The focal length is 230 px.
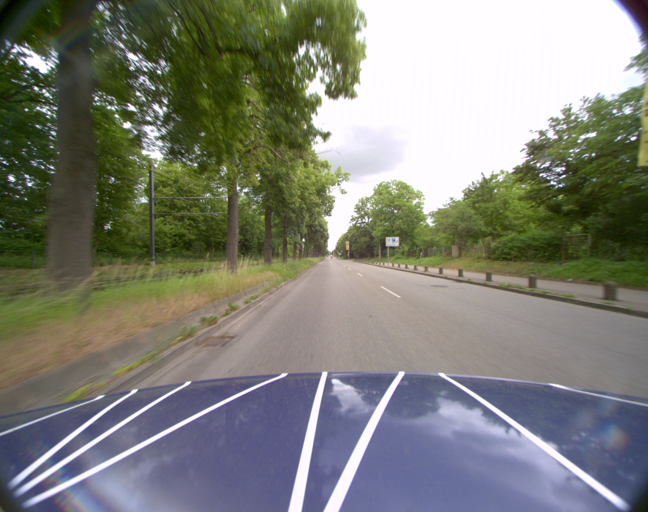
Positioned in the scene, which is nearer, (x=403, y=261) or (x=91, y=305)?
(x=91, y=305)

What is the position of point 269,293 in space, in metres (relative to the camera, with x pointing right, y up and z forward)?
(-2.37, -1.48, 9.72)

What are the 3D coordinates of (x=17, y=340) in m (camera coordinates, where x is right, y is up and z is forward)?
(-4.34, -1.16, 3.21)

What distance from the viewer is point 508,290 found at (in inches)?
378

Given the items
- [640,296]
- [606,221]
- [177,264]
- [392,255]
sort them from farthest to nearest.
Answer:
[392,255] → [177,264] → [606,221] → [640,296]

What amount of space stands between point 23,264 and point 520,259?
31.6m

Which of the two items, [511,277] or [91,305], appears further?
[511,277]

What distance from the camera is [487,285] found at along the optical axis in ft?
35.9

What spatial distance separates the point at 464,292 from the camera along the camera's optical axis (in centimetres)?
985

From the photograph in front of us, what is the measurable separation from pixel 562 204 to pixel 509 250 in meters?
3.95

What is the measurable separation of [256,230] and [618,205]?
55850 millimetres

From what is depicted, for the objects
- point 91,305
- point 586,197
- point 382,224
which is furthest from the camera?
point 382,224

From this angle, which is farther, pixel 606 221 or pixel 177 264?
pixel 177 264

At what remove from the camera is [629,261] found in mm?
10198

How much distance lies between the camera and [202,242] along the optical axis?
33.8 m

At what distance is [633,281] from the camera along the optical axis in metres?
8.78

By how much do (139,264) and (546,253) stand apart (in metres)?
32.6

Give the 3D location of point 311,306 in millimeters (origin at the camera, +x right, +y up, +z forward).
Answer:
(-458, -1611, 7616)

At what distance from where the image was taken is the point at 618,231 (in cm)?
1025

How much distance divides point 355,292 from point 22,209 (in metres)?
22.4

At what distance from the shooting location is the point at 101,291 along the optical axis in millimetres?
4786

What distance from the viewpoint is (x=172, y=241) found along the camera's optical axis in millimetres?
27704

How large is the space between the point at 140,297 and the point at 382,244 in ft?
169
